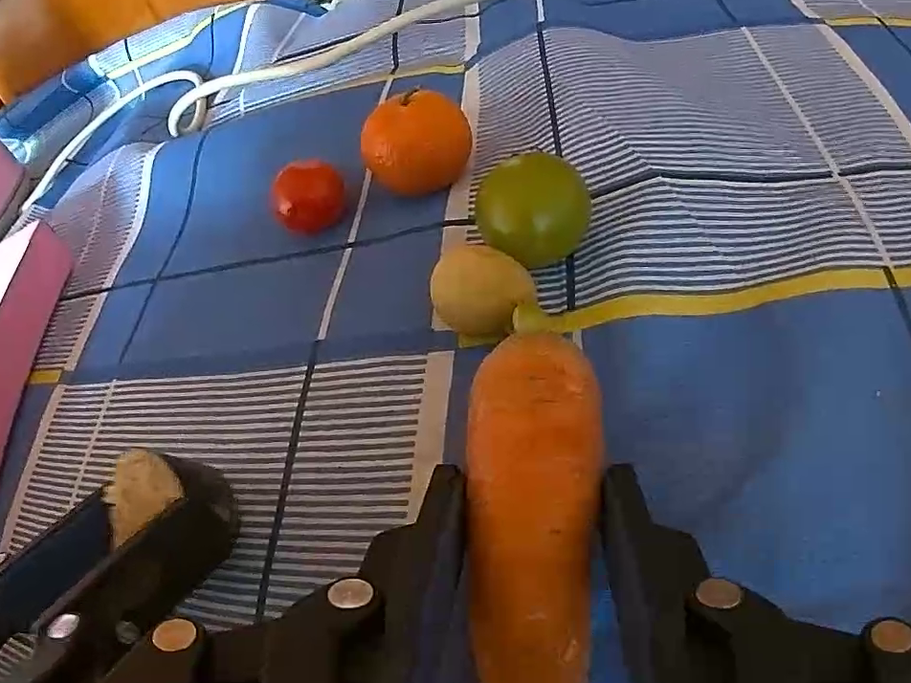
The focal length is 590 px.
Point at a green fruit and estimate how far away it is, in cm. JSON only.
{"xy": [531, 203], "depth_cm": 15.7}
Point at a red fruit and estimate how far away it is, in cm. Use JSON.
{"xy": [307, 189], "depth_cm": 19.6}
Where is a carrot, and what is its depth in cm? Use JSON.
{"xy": [536, 409], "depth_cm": 11.5}
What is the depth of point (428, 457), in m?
0.143
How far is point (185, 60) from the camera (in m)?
0.362
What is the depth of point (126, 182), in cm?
25.3
